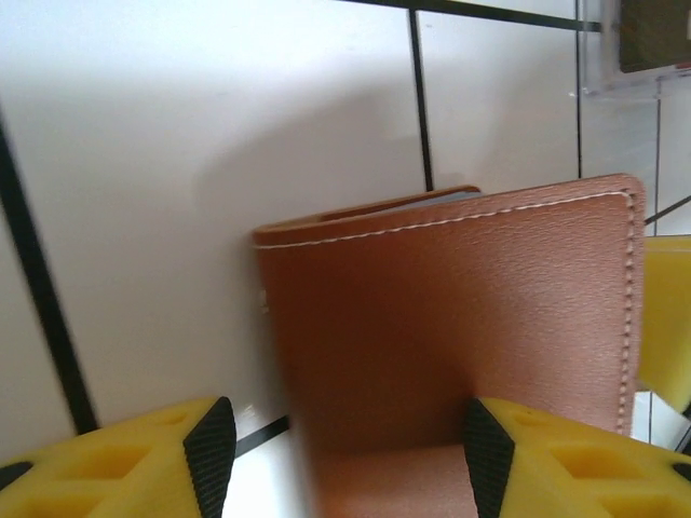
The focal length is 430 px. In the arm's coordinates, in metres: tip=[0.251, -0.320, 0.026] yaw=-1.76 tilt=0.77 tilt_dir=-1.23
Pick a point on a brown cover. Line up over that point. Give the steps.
Brown cover: at (408, 312)
Where the gripper would land: (349, 416)
Gap right in the image ~ 0.005 m
Gap up in the image ~ 0.024 m
Image right, in the arm's axes = (cos(yaw), sin(yaw)) = (cos(-1.76), sin(-1.76)) = (-0.188, -0.982)
Image up, in the arm's axes = (-sin(yaw), cos(yaw)) = (0.982, -0.188)
Move = gap right * image right + gap up * image up = 0.005 * (-0.188, -0.982) + 0.024 * (0.982, -0.188) = (0.023, -0.009) m
New position = tip + move = (0.251, -0.320) + (0.023, -0.009) = (0.274, -0.329) m
Distance to move = sqrt(0.023**2 + (-0.009)**2) = 0.025 m
Lined up before the move (within 0.02 m)? 0.025 >= 0.02, so no
